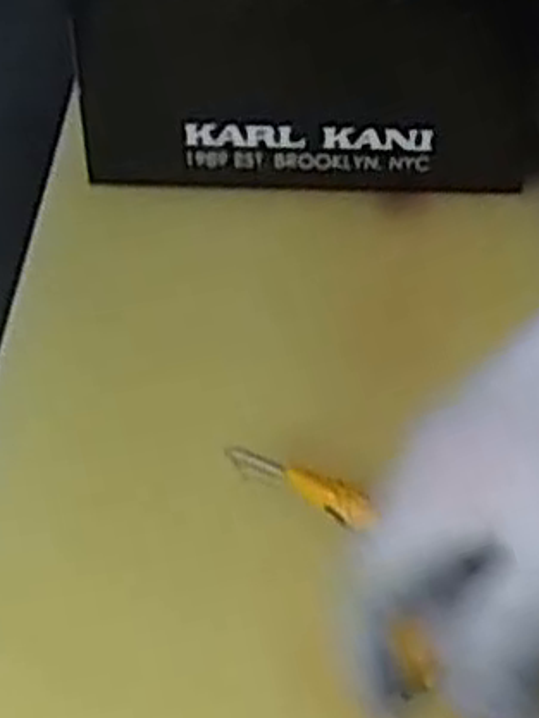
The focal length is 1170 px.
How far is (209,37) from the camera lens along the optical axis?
548 millimetres

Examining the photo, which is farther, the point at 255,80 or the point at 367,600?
the point at 255,80

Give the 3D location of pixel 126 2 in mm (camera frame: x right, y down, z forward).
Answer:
(-64, -161, 537)

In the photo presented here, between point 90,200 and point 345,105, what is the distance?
14.4cm

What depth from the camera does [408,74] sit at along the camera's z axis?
0.56m

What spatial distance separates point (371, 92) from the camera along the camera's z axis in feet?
1.88

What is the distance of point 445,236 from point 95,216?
0.617 ft

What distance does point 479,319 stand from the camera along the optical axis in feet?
2.21

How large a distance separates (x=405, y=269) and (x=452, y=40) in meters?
0.14

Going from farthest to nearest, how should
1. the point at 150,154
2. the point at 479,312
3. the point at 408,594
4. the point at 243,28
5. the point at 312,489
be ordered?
the point at 479,312 > the point at 150,154 > the point at 243,28 > the point at 312,489 > the point at 408,594

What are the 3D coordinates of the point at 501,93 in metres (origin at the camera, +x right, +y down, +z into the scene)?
(0.116, -0.133, 0.575)

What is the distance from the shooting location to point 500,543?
300mm

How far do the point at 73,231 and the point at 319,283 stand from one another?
0.14 meters

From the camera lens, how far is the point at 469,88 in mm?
572

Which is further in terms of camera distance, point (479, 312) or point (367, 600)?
point (479, 312)

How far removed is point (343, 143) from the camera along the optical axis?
0.60 metres

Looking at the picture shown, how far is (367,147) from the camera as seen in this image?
59.8 cm

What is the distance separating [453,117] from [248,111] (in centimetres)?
10.3

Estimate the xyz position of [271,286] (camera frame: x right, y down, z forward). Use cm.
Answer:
(0.2, -4.1, 65.8)

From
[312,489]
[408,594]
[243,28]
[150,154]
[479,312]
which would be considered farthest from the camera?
[479,312]

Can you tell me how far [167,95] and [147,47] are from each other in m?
0.03

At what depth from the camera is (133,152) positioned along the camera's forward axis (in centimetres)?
60.3

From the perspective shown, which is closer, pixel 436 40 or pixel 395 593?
pixel 395 593
